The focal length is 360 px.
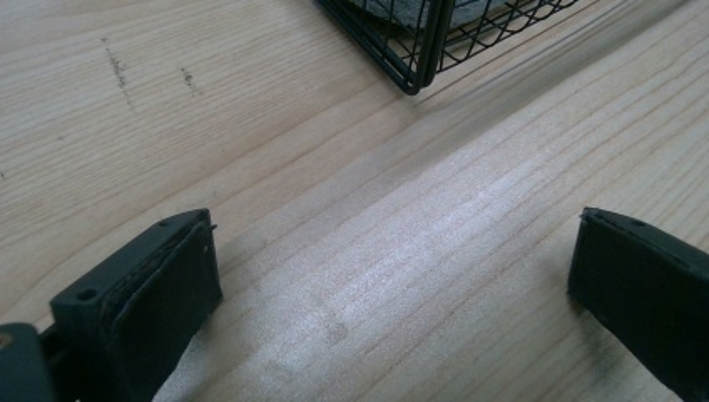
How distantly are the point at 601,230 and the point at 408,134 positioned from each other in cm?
6.2

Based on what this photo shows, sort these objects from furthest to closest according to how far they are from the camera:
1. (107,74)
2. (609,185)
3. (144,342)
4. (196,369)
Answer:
1. (107,74)
2. (609,185)
3. (196,369)
4. (144,342)

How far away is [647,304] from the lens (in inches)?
2.64

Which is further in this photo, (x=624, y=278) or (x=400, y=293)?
(x=400, y=293)

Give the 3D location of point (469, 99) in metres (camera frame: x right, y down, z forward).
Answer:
(0.039, -0.035, 0.125)

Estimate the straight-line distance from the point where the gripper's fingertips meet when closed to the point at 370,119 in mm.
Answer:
36

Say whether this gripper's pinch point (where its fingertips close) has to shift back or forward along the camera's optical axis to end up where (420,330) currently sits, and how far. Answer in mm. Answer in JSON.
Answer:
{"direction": "back", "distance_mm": 22}

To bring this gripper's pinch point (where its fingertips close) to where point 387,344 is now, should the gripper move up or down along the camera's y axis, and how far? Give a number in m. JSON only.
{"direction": "down", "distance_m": 0.028}

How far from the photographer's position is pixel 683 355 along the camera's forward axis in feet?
0.204

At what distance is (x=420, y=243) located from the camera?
4.01 inches

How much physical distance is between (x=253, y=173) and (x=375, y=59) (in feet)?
0.183

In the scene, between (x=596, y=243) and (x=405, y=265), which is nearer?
(x=596, y=243)

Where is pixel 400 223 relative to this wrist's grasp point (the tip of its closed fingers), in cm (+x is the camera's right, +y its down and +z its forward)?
(0.4, -0.1, -0.9)

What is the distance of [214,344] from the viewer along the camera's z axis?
0.091 metres

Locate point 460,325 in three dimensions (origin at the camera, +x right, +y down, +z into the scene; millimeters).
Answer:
(27, 32, 92)

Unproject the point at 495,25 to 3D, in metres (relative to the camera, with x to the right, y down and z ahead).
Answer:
(0.054, -0.067, 0.138)

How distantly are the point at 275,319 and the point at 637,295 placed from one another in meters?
0.079

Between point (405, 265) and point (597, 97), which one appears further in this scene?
point (597, 97)

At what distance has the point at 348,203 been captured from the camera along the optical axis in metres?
0.108

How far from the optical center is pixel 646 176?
0.364 ft

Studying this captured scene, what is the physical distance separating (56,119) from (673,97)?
0.211 meters

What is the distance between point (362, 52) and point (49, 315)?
0.125 metres

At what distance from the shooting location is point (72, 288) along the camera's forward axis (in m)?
0.054

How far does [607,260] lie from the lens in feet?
0.244

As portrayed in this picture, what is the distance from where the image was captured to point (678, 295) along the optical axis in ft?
0.201

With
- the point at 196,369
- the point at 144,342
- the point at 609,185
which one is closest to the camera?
the point at 144,342

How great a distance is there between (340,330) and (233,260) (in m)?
0.035
